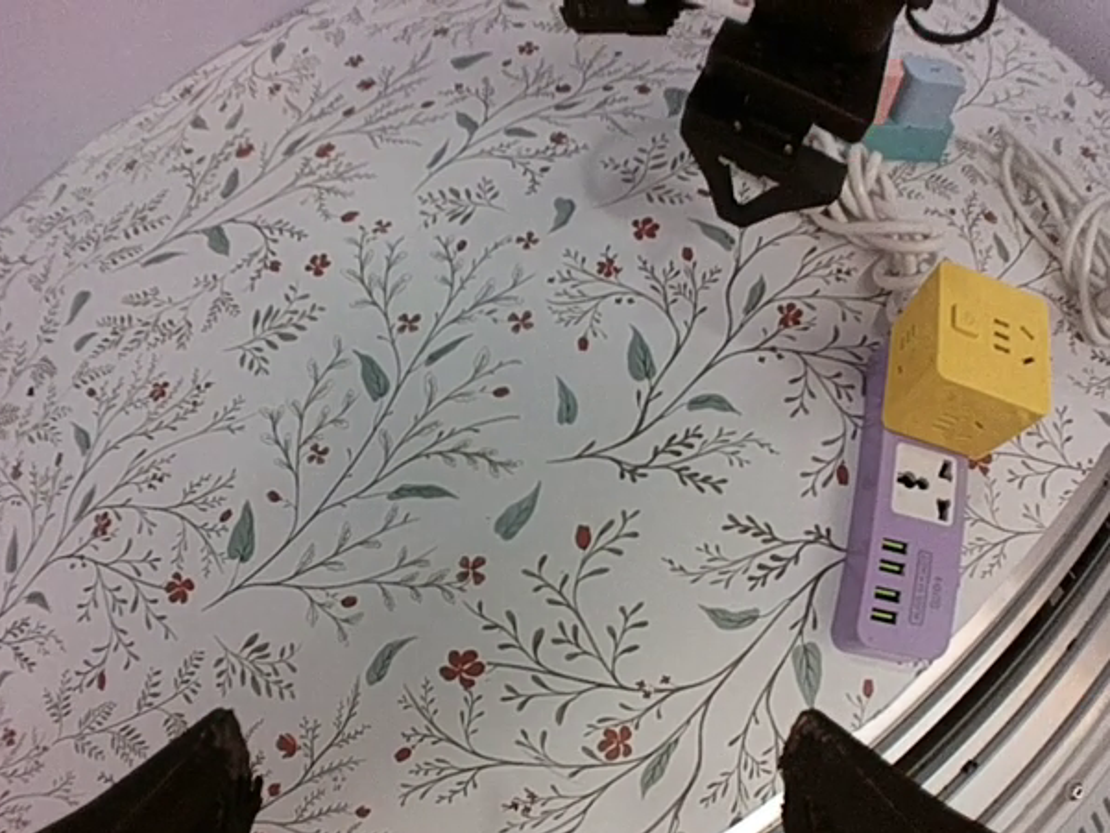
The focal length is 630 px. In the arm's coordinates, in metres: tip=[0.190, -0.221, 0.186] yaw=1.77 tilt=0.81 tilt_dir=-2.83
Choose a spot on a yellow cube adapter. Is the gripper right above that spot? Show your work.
Yellow cube adapter: pixel (968, 386)
Where the gripper would land: (561, 699)
Offset right in the picture: about 0.165 m
Offset up in the picture: about 0.105 m
Picture right, in the arm's axes = (cos(yaw), sin(yaw)) = (cos(1.77), sin(1.77)) = (-0.198, 0.980)
Picture up, in the arm's axes = (-sin(yaw), cos(yaw)) = (-0.980, -0.198)
Move = offset right * picture right + offset up * picture up = 0.165 * (-0.198, 0.980) + 0.105 * (-0.980, -0.198) = (-0.136, 0.141) m
Target = tip + move = (0.190, -0.221) + (-0.136, 0.141) = (0.054, -0.080) m
Length of the move = sqrt((-0.136)^2 + 0.141^2) = 0.196 m
Lined up (within 0.02 m)? 0.196 >= 0.02, so no
